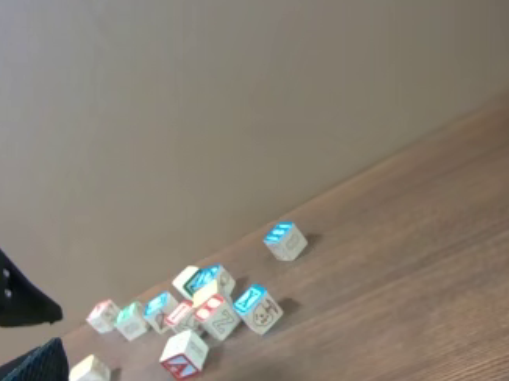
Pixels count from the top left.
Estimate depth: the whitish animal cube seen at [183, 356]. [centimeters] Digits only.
46.5

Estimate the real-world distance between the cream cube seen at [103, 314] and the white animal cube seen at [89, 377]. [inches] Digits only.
5.3

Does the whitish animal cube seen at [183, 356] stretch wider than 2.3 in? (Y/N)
N.

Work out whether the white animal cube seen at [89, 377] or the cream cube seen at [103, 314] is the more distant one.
cream cube

